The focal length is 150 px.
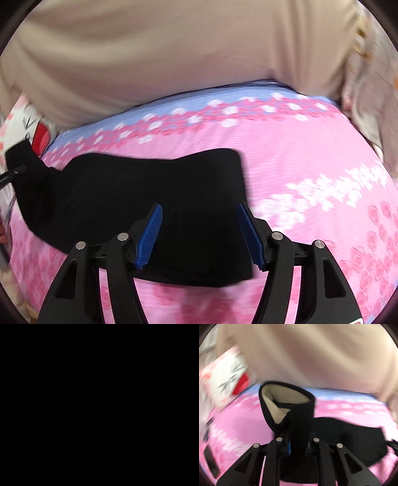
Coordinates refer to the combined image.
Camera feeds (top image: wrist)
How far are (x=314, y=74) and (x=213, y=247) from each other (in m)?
0.52

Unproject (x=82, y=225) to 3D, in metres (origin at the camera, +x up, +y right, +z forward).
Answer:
(-0.096, -0.196, 0.187)

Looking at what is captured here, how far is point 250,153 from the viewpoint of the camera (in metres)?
0.25

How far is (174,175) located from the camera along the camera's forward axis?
22.9 cm

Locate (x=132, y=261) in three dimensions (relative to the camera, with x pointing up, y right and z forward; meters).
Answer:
(-0.046, -0.033, 0.060)

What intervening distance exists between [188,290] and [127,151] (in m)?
0.30

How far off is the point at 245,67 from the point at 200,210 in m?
0.39

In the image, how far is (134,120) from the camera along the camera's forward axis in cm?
42.1

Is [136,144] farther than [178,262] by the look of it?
Yes

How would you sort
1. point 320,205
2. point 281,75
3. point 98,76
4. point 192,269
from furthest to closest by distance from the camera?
point 281,75 → point 98,76 → point 320,205 → point 192,269

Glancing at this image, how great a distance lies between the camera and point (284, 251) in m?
0.06

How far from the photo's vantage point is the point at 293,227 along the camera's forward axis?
0.509ft

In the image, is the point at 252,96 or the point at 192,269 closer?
the point at 192,269

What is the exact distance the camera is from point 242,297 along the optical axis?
114 mm

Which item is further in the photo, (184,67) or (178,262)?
(184,67)

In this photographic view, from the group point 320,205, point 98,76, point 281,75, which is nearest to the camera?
point 320,205

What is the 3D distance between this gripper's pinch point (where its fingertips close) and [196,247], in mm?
60

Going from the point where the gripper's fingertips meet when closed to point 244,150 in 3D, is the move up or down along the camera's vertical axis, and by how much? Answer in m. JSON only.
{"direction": "up", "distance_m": 0.067}

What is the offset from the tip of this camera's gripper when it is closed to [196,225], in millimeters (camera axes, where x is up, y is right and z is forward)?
(-32, -5, 46)

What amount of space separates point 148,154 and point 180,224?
0.563 ft

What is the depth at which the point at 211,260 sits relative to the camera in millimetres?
145

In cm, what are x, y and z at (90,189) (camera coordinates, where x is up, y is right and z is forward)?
(-4.1, -20.2, 23.2)

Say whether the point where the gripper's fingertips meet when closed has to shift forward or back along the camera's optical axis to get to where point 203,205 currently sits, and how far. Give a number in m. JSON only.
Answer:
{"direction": "forward", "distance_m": 0.061}

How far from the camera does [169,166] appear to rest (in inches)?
9.55

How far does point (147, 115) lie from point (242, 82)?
308 millimetres

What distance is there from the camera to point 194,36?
0.26 meters
